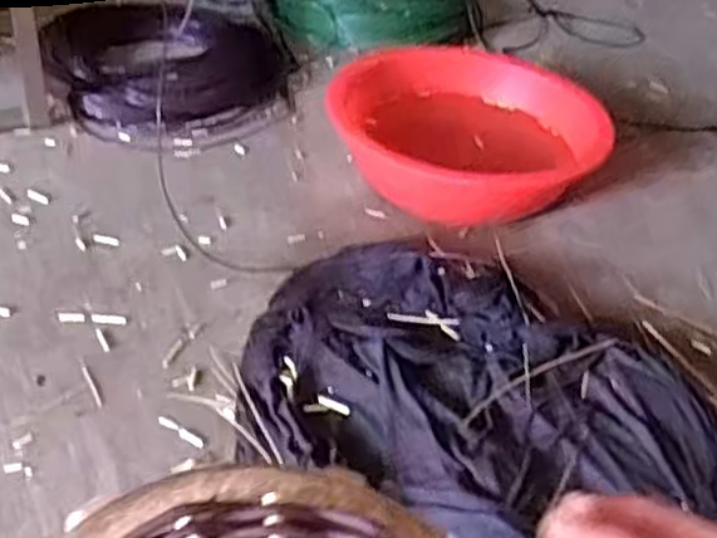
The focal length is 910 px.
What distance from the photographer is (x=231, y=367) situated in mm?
1296

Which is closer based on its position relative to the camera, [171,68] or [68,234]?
[68,234]

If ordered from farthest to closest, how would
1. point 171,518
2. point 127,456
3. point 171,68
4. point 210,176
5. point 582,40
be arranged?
point 582,40 > point 171,68 > point 210,176 > point 127,456 > point 171,518

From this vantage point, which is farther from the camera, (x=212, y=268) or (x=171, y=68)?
(x=171, y=68)

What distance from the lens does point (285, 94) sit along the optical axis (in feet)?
6.733

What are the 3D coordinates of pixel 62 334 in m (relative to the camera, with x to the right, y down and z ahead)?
(-0.436, 0.097, 1.320)

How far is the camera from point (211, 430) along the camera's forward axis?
1.193 meters

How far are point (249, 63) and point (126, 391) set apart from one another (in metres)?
1.063

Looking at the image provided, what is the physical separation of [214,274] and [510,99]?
2.638 ft

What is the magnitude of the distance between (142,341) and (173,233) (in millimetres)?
284

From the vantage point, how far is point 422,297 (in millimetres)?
1461

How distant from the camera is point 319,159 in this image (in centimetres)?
181.9

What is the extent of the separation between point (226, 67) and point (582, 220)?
2.889ft

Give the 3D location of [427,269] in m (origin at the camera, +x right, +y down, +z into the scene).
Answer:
(0.113, 0.001, 1.495)

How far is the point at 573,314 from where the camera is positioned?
141.5 centimetres

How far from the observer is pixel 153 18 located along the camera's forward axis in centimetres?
197.5

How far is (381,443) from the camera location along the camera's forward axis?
3.913 ft

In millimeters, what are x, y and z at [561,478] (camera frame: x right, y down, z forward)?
(258, 266, 1162)

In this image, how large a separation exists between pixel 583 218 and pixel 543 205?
0.162 metres

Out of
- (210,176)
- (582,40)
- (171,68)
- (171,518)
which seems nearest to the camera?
(171,518)

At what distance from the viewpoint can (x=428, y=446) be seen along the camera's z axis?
1175 millimetres

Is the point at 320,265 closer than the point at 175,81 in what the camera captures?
Yes

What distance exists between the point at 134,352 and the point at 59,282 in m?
0.215
